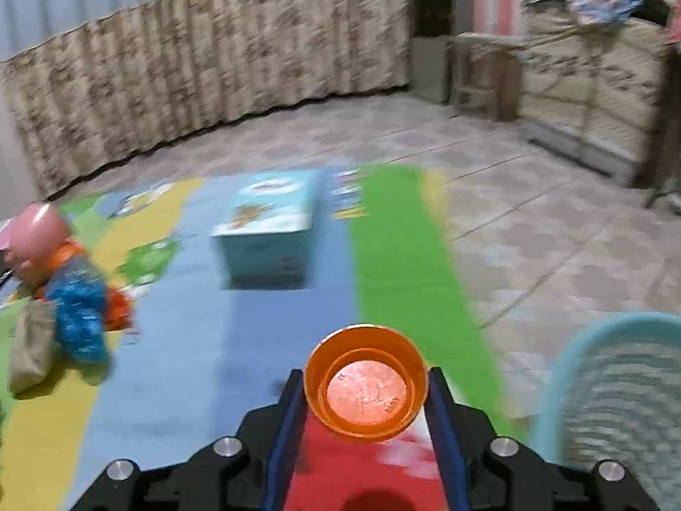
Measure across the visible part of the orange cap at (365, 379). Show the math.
Physical size ≈ 3.8 cm
Opposite edges: (355, 439), (376, 325)
Size in pixels = sqrt((376 - 355)^2 + (439 - 325)^2) = 116 px
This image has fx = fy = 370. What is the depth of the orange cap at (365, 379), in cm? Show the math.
Distance = focal length * physical size / size in pixels = 370 * 3.8 / 116 = 12.1 cm
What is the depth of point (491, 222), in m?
1.244
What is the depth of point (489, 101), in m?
2.177
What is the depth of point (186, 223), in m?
0.360
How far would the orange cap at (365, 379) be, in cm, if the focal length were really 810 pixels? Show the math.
Distance = focal length * physical size / size in pixels = 810 * 3.8 / 116 = 26.5 cm
